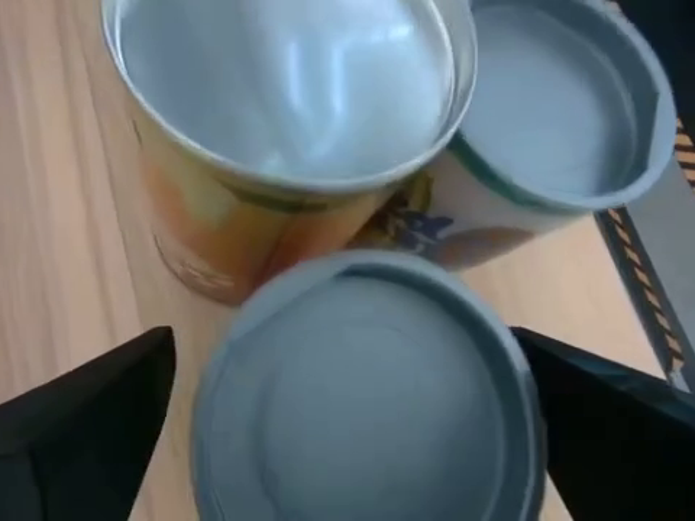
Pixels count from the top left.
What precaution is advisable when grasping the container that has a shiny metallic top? Grip its sides gently and keep it upright.
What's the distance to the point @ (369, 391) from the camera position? 0.087 meters.
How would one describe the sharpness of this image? Somewhat soft and blurry.
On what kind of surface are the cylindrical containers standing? A light wood-grain surface.
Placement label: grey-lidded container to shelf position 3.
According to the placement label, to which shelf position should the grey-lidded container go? Shelf position 3.
